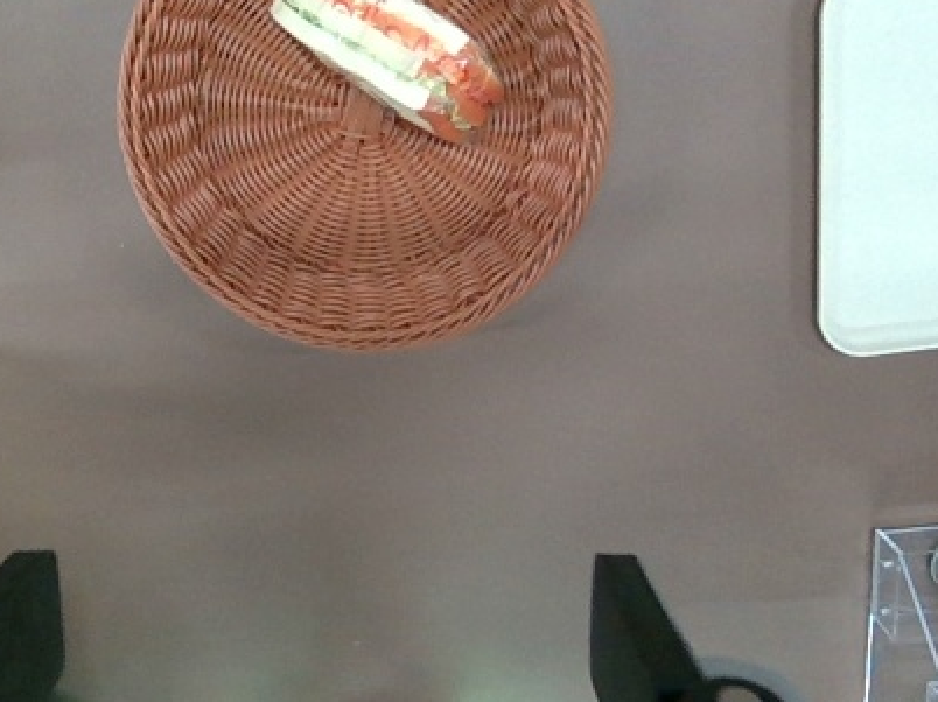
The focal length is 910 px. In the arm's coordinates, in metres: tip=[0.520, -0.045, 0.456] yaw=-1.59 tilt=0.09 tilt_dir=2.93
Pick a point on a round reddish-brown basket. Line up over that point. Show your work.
Round reddish-brown basket: pixel (229, 220)
Where the gripper would land: (388, 189)
Offset right in the picture ≈ -0.105 m
Offset up in the picture ≈ -0.019 m
Picture right, in the arm's axes = (cos(yaw), sin(yaw)) = (cos(-1.59), sin(-1.59)) = (-0.019, -1.000)
Picture up, in the arm's axes = (-sin(yaw), cos(yaw)) = (1.000, -0.019)
Move = offset right * picture right + offset up * picture up = -0.105 * (-0.019, -1.000) + (-0.019) * (1.000, -0.019) = (-0.017, 0.105) m
Target = tip + move = (0.520, -0.045) + (-0.017, 0.105) = (0.503, 0.060) m
Length of the move = sqrt((-0.017)^2 + 0.105^2) = 0.106 m
Already lined up (within 0.02 m)? 0.106 >= 0.02, so no
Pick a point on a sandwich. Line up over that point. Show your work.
Sandwich: pixel (386, 47)
Where the gripper would land: (388, 189)
Offset right in the picture ≈ 0.001 m
Offset up in the picture ≈ 0.090 m
Picture right, in the arm's axes = (cos(yaw), sin(yaw)) = (cos(-1.59), sin(-1.59)) = (-0.019, -1.000)
Picture up, in the arm's axes = (-sin(yaw), cos(yaw)) = (1.000, -0.019)
Move = offset right * picture right + offset up * picture up = 0.001 * (-0.019, -1.000) + 0.090 * (1.000, -0.019) = (0.090, -0.003) m
Target = tip + move = (0.520, -0.045) + (0.090, -0.003) = (0.610, -0.048) m
Length of the move = sqrt(0.090^2 + (-0.003)^2) = 0.090 m
Already lined up (within 0.02 m)? 0.090 >= 0.02, so no
